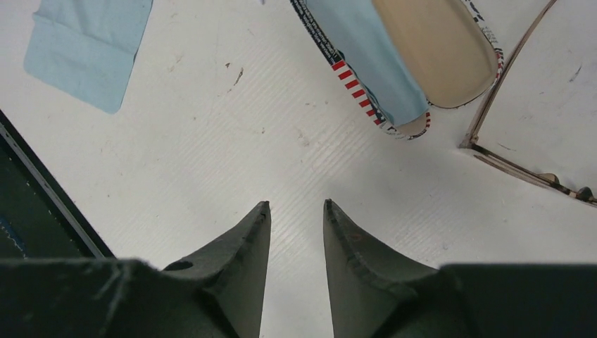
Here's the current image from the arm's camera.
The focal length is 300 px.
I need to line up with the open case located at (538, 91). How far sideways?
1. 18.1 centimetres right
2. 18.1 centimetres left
1
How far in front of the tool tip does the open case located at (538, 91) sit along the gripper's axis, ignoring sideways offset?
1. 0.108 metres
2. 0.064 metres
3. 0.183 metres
1
